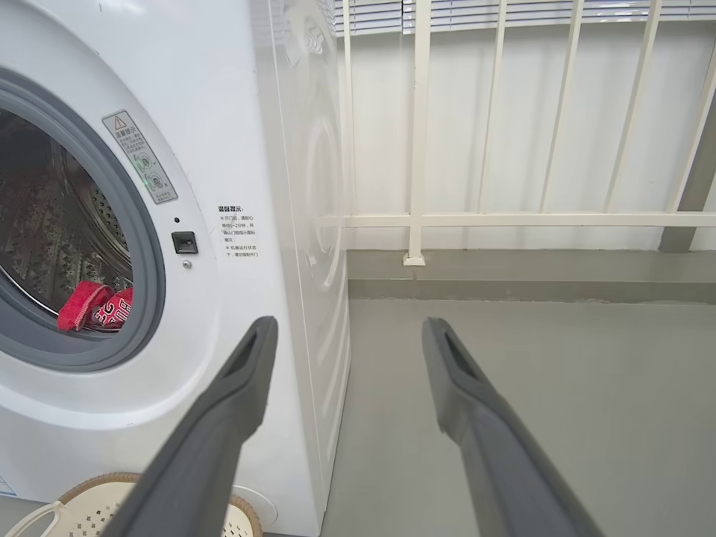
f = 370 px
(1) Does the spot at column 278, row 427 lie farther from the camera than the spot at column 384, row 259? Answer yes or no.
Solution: no
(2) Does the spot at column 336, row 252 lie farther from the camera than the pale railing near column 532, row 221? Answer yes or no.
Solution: no
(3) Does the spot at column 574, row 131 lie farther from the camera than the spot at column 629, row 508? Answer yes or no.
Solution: yes
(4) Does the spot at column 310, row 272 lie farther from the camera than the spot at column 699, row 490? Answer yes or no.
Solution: no
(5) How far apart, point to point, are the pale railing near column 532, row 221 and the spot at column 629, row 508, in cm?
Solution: 89.6 cm
